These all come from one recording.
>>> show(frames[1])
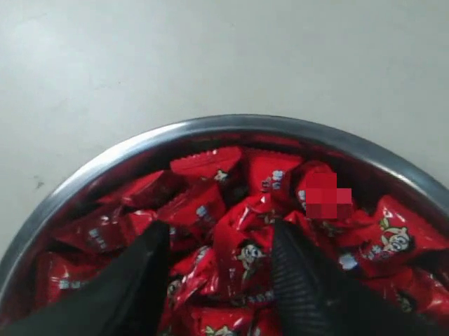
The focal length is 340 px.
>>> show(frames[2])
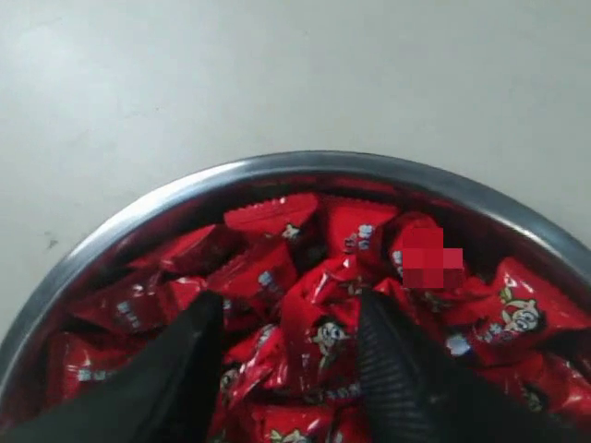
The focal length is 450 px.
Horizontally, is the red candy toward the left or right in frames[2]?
left
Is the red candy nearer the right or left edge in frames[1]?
left
